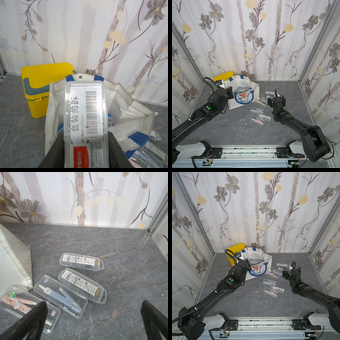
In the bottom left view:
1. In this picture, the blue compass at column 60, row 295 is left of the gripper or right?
Left
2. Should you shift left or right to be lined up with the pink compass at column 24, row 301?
Left
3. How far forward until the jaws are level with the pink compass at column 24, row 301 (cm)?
9 centimeters
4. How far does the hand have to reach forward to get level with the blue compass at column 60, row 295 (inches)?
4 inches
